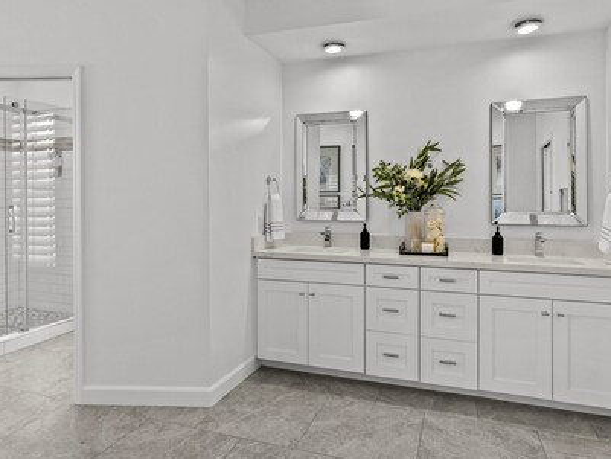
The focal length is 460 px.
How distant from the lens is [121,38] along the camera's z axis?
2742mm

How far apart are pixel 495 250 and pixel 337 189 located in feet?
4.15

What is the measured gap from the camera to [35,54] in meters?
2.74

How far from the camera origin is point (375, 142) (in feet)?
11.7

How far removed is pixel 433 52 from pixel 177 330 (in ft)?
8.66

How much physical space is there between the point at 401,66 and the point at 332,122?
0.66m

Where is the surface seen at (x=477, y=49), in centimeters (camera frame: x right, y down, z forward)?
(123, -129, 328)

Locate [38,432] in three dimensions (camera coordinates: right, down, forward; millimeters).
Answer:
(-1412, 1075, 2467)

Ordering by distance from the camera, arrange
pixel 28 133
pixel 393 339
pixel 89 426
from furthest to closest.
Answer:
pixel 28 133
pixel 393 339
pixel 89 426

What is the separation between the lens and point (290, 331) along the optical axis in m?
3.26

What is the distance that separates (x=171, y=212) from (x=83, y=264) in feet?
2.00

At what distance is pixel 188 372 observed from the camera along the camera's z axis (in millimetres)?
2793

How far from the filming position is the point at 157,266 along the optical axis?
278 cm

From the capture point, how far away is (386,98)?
352 centimetres

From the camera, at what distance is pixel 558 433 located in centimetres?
246

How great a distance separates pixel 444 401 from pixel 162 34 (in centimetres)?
282

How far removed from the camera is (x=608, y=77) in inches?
115

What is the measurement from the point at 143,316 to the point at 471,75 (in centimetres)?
276

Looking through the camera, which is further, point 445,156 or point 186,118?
point 445,156

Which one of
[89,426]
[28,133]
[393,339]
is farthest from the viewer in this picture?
[28,133]

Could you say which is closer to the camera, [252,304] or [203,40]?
[203,40]

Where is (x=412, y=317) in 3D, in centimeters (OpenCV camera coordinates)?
(69, 57, 294)
